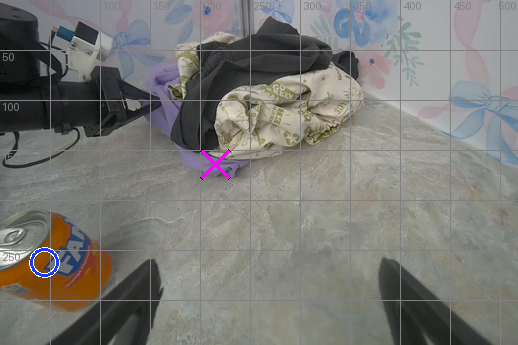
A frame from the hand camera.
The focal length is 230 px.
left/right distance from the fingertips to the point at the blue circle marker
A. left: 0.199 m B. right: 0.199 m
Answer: A. left: 0.199 m
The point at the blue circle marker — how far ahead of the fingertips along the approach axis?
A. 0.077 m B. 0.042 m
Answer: A. 0.077 m
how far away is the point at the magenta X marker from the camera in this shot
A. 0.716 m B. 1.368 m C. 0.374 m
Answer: C. 0.374 m
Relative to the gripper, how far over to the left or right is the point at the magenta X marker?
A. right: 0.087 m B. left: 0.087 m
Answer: B. left: 0.087 m
